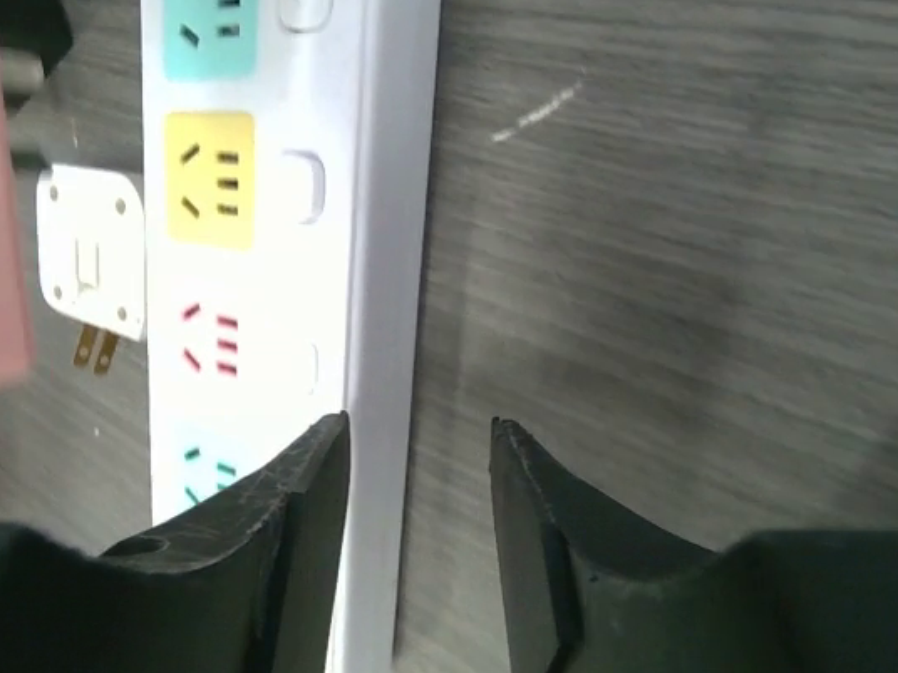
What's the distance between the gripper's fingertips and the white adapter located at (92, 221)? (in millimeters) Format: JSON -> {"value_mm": 146}
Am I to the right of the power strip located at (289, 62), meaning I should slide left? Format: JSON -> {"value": true}
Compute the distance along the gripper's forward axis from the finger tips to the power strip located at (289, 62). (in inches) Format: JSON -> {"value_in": 2.4}
